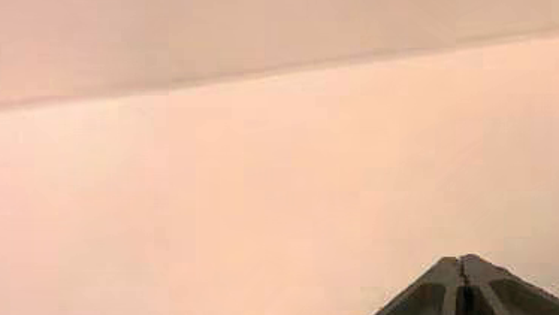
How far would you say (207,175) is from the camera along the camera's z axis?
21.95 inches

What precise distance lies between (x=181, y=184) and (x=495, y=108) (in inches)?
11.31

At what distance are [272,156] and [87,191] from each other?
0.15m

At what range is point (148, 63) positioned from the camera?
1.967ft

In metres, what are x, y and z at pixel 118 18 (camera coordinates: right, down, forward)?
(-0.126, -0.113, 0.567)

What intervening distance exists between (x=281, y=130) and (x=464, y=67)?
192mm

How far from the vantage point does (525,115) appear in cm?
57.4

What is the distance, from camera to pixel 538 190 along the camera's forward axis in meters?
0.52

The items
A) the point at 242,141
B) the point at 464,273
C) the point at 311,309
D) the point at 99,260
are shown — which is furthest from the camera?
the point at 242,141

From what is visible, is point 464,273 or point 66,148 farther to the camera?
point 66,148

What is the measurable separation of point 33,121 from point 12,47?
0.07m

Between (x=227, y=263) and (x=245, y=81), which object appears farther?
(x=245, y=81)

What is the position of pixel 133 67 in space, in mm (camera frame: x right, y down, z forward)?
(-121, -77, 601)

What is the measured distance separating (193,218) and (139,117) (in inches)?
4.92

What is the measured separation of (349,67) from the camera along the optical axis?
630 millimetres

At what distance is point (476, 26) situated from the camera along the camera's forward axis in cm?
61.7

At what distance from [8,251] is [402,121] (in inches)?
12.93

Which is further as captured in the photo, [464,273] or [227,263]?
[227,263]

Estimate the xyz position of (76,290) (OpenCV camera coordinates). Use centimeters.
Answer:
(-14.0, 9.6, 50.0)

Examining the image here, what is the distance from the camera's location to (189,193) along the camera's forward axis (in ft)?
1.79

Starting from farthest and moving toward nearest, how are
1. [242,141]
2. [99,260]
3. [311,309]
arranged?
[242,141] → [99,260] → [311,309]

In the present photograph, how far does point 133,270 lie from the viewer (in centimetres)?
50.5

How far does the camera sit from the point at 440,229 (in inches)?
19.85
